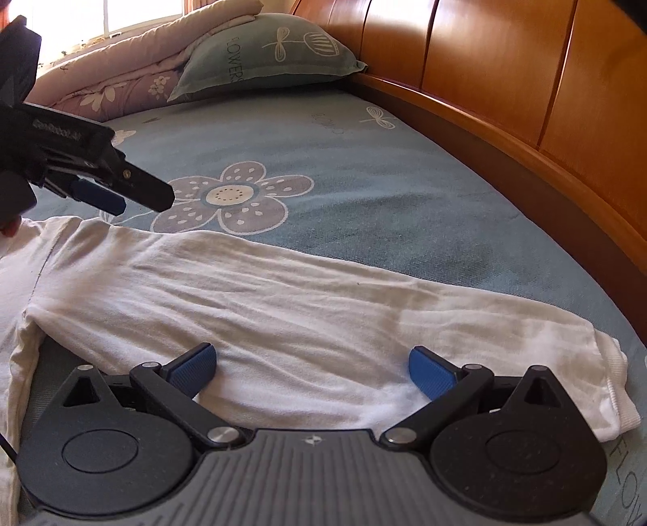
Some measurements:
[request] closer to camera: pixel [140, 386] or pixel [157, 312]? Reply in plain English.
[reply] Pixel [140, 386] is nearer.
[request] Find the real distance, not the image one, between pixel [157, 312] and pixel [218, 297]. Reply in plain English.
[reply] 38 mm or so.
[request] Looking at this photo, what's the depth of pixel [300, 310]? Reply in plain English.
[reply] The camera is 169 mm from pixel [300, 310].
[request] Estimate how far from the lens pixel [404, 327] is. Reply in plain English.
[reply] Somewhere near 161 mm.
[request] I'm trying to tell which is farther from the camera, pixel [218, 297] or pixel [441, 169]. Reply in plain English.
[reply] Pixel [441, 169] is further away.
